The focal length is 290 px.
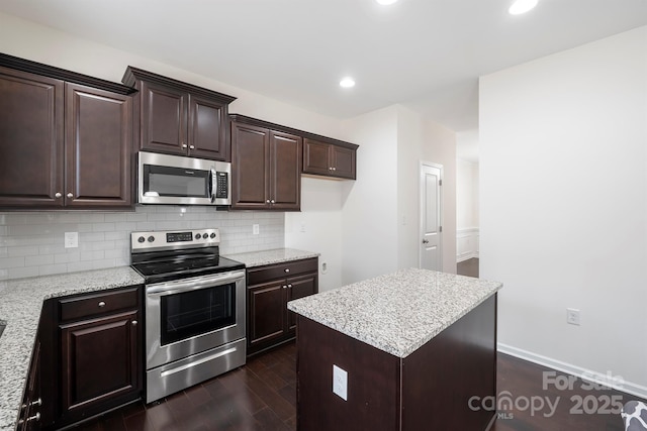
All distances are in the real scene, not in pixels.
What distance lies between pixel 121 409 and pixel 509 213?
365 cm

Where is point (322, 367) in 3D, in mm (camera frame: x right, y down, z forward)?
(-2, 700, 1330)

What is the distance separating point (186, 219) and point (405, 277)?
2111 mm

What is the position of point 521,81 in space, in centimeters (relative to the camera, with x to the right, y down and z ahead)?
(189, -129, 278)

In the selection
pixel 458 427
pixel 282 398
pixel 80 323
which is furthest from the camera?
pixel 282 398

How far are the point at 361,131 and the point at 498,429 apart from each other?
11.6ft

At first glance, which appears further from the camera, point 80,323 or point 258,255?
point 258,255

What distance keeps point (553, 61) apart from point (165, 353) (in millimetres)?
4073

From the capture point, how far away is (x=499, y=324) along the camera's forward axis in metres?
2.94

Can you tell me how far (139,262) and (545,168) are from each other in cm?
372

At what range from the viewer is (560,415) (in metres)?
2.03

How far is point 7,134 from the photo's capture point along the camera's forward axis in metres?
1.80

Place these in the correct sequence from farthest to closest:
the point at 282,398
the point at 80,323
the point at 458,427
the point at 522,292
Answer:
the point at 522,292
the point at 282,398
the point at 80,323
the point at 458,427

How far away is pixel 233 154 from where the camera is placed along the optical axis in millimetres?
2822

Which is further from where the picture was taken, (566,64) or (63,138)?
(566,64)

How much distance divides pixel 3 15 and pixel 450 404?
12.2ft

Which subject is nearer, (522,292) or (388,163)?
(522,292)

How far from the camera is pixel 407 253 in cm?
393

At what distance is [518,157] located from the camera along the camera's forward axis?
2.80m

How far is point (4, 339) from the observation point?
3.77 feet

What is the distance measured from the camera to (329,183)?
4270mm

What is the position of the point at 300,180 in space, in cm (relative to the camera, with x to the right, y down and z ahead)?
(-28, -44, 358)

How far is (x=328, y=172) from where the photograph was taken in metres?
3.76
